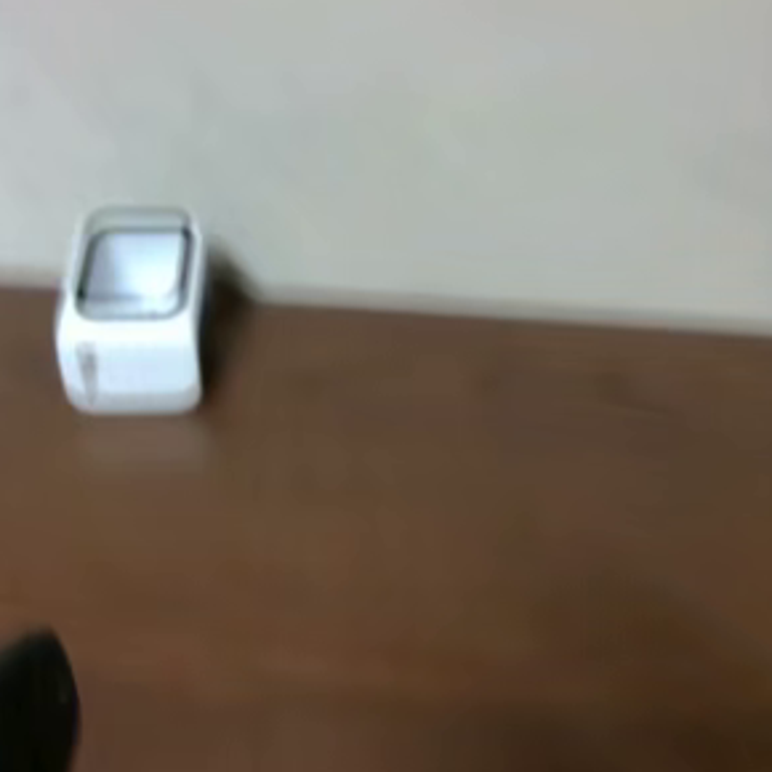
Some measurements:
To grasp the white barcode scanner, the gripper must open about 9.0 centimetres.
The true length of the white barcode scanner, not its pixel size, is 14.4 centimetres.
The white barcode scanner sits 56.5 centimetres from the camera.
